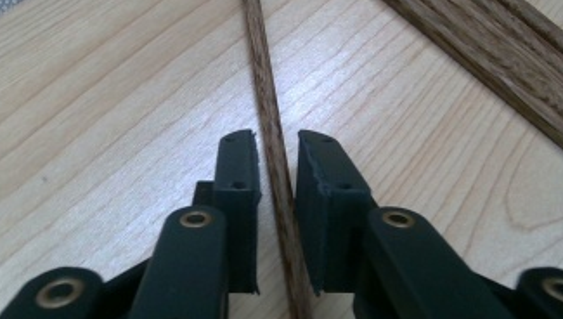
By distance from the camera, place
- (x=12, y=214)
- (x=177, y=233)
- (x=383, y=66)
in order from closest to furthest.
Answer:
(x=177, y=233) → (x=12, y=214) → (x=383, y=66)

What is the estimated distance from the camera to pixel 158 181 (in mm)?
110

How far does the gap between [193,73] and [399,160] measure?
0.072 metres

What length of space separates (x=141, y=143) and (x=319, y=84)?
0.060 metres

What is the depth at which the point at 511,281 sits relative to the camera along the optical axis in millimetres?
112

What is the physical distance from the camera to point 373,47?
133mm

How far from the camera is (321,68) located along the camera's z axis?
0.421ft

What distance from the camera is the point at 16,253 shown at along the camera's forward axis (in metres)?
0.099

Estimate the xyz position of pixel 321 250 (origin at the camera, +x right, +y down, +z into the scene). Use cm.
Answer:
(0.8, 2.0, 8.1)

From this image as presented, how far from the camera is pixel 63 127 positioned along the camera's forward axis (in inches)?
4.40

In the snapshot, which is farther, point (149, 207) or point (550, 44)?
point (550, 44)

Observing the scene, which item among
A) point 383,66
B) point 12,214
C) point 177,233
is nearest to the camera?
point 177,233

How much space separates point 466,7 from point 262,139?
8.8 centimetres

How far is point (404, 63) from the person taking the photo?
0.132 meters

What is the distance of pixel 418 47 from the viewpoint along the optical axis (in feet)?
0.443

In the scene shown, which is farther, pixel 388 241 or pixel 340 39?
pixel 340 39

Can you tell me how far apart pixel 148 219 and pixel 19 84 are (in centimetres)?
6.3

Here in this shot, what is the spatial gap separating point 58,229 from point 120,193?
0.79 inches

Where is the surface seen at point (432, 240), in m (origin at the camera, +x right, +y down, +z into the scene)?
(0.027, 0.015, 0.069)

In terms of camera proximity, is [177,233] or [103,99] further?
[103,99]

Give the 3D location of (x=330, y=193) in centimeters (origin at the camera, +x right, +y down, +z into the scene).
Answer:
(1.0, 0.7, 7.8)

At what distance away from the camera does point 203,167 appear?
11.3 centimetres
